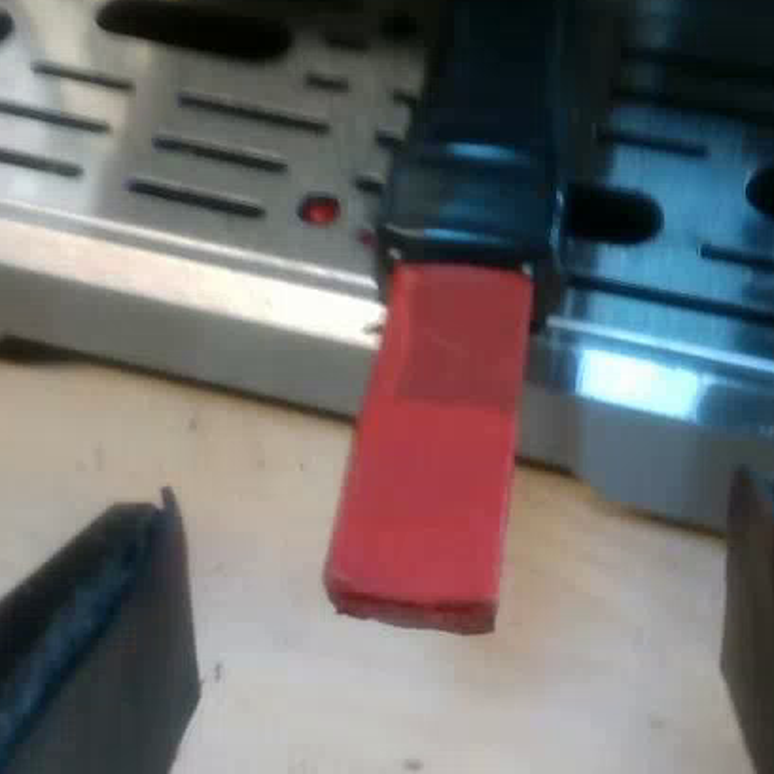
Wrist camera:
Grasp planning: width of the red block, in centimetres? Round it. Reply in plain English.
I'd estimate 2 cm.
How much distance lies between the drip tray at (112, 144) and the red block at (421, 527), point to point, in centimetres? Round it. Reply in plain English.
Roughly 20 cm in a straight line.
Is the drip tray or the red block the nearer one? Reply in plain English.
I'd say the red block.
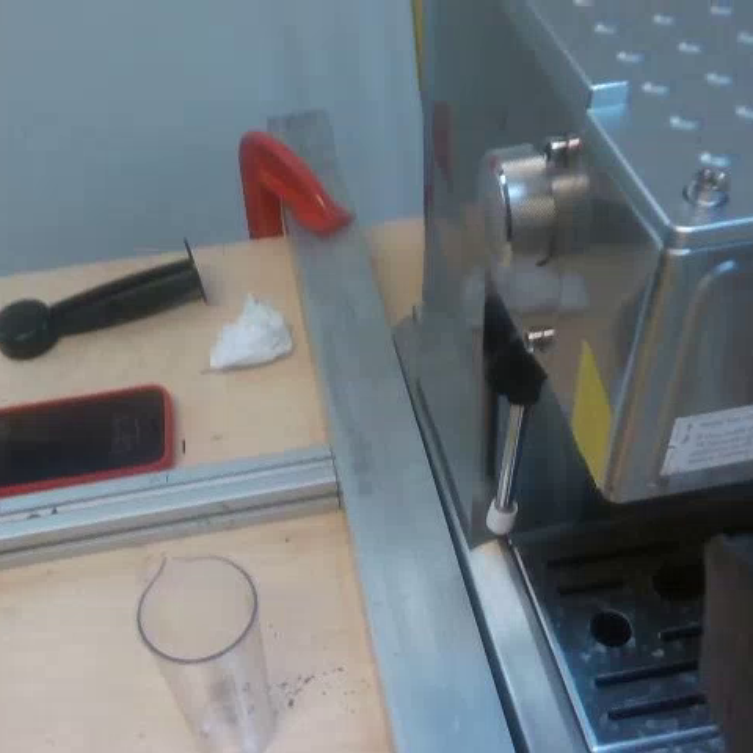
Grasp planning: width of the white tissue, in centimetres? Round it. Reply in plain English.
I'd estimate 4 cm.
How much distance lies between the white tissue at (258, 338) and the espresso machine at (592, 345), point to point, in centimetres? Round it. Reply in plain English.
Roughly 39 cm in a straight line.
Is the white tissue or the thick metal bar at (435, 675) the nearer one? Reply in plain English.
I'd say the thick metal bar.
